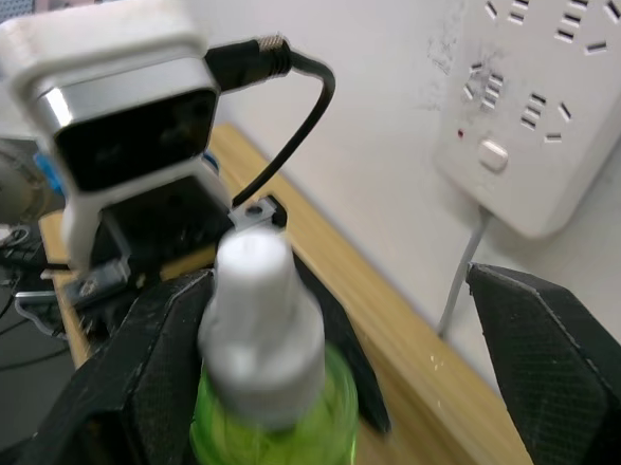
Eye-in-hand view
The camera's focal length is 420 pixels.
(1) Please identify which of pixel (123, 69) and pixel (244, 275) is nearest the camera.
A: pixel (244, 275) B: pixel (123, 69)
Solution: A
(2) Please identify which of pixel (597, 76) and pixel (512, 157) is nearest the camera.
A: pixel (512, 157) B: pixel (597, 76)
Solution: B
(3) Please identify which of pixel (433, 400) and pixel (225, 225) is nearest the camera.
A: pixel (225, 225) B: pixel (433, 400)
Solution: A
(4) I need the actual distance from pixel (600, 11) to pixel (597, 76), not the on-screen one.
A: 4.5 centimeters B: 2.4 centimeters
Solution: B
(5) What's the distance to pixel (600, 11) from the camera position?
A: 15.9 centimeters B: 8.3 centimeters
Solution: A
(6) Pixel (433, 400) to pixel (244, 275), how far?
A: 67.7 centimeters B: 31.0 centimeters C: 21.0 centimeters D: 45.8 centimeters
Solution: B
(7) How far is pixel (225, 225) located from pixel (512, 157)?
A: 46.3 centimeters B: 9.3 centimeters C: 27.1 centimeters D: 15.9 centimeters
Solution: D
